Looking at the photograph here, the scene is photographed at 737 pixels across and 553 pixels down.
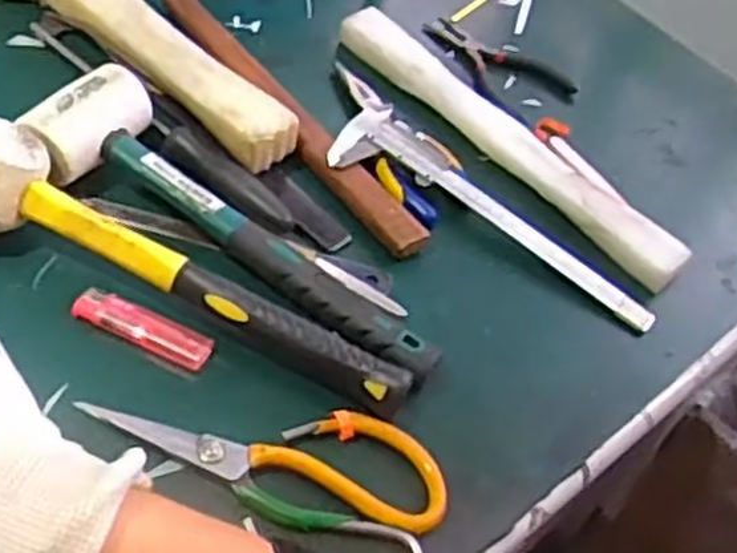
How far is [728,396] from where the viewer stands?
0.935m

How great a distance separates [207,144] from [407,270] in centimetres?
15.1

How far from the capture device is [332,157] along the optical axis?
22.70 inches

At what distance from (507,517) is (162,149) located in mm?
307

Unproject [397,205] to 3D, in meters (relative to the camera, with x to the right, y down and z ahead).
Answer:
(0.018, -0.044, 0.557)

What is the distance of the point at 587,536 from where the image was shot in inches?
43.05

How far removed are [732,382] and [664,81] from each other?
0.349m

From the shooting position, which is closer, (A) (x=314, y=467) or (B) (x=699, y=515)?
(A) (x=314, y=467)

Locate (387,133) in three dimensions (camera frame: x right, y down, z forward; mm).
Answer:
(12, -95, 594)

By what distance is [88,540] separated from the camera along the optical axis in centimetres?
25.3

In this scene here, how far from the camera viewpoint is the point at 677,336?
0.540 m

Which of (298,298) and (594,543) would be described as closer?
(298,298)

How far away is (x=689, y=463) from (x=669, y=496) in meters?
0.058

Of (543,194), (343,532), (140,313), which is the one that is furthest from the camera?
(543,194)

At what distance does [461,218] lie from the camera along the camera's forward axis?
0.573 meters

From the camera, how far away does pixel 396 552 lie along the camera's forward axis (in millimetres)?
432

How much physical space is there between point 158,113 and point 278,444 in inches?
9.79

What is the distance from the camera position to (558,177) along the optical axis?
1.919ft

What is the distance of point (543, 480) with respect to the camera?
47.9cm

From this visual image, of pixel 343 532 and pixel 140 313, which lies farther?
pixel 140 313

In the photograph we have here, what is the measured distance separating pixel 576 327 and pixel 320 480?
193mm

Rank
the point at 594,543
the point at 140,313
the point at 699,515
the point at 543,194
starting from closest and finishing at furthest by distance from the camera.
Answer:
the point at 140,313 < the point at 543,194 < the point at 699,515 < the point at 594,543

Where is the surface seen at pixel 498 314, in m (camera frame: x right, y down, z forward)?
(0.078, 0.023, 0.538)
